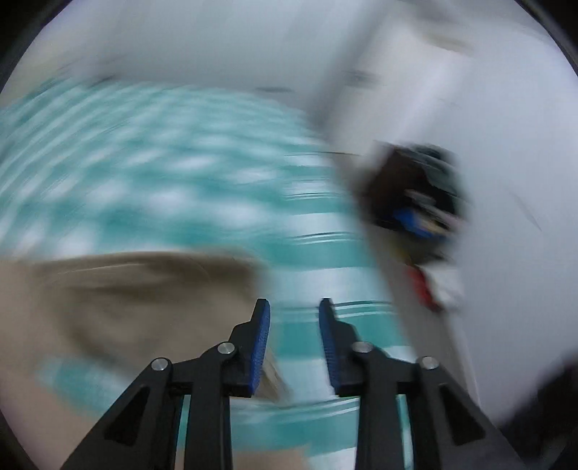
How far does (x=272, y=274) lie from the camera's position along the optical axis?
0.417m

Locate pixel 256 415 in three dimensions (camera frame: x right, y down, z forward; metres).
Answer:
(-0.053, 0.244, 0.255)

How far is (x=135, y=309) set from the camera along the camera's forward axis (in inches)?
9.10

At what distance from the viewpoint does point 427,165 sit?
136.0 centimetres

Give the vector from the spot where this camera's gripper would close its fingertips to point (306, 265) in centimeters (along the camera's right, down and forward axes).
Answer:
(2.8, -0.1, 31.9)

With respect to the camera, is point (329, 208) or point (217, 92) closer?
point (329, 208)

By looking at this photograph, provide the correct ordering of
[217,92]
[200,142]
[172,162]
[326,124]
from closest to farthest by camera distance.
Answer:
[172,162]
[200,142]
[217,92]
[326,124]

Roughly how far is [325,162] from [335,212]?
309 millimetres

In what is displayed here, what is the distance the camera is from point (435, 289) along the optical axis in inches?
49.77

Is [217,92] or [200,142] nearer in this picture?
[200,142]

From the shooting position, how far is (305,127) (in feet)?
3.269

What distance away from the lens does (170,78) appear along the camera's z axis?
50.16 inches

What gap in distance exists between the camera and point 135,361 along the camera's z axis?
20.4 centimetres

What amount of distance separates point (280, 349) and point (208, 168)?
1.522ft

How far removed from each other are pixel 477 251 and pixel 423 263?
0.422 meters

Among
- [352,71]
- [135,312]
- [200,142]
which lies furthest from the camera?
[352,71]

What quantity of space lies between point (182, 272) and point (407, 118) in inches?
95.78

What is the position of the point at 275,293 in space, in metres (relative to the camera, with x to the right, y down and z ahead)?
(-0.031, 0.081, 0.395)

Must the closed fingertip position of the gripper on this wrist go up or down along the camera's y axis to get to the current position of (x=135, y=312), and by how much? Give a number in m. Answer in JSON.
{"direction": "down", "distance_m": 0.047}

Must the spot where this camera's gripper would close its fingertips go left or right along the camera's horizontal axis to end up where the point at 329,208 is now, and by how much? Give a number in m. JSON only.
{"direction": "right", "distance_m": 0.096}

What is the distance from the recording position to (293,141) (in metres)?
0.814

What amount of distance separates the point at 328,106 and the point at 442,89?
1.191 m

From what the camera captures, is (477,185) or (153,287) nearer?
(153,287)

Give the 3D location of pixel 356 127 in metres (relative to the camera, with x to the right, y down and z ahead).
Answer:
(0.728, -1.374, 2.179)

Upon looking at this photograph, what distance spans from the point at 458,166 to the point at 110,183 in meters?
2.004

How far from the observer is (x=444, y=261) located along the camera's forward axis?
4.438 feet

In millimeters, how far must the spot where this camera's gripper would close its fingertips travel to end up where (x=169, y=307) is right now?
182
